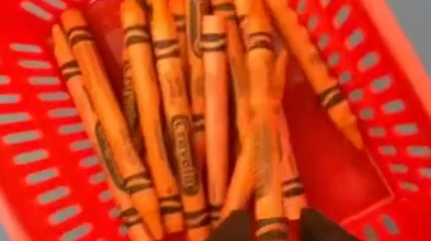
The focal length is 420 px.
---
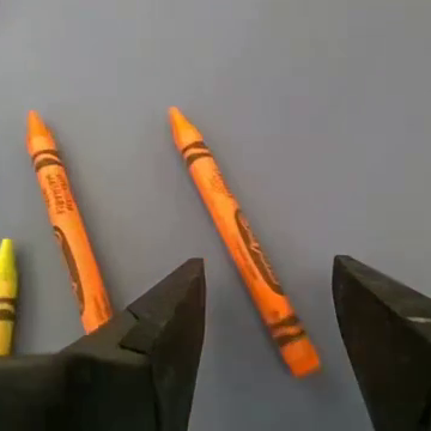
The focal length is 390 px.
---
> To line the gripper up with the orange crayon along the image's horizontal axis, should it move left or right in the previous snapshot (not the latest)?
Left.
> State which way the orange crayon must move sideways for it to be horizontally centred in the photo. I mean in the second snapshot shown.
Left.
